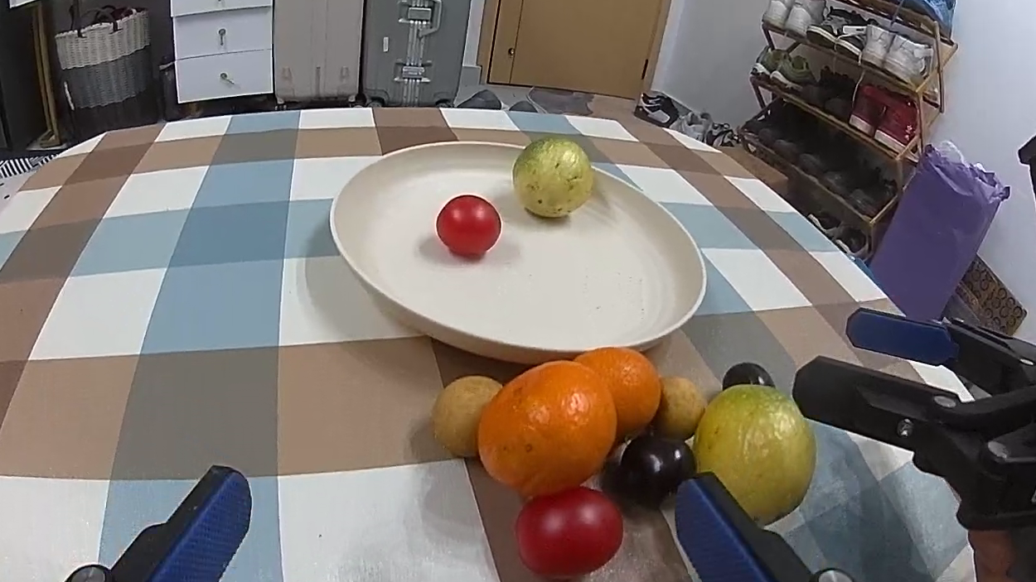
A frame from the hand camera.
1. A helper must lay a rope straight from the camera to one object. Which requires the longest rope, the green-yellow citrus or the yellow-green guava?
the yellow-green guava
2. When adding a border on one side to centre the green-yellow citrus, which side is left without a border, left or right?
left
3. The arm must reach the yellow-green guava, starting from the green-yellow citrus; which direction across the image is that, left or right?
left
